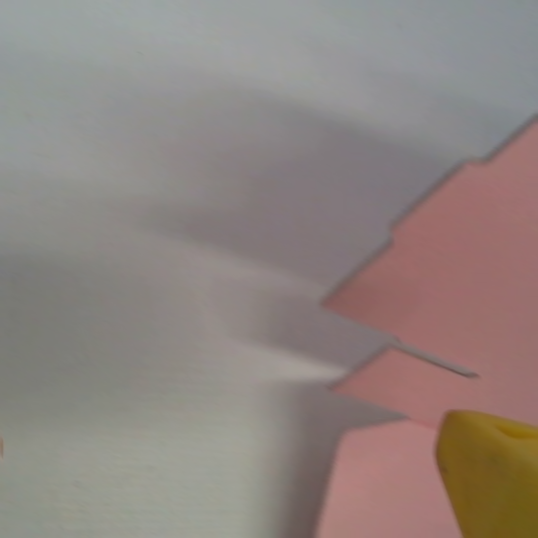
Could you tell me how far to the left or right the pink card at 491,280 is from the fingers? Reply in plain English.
About 8 cm right, I think.

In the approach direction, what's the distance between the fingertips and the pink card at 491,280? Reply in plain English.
Still 5 cm.

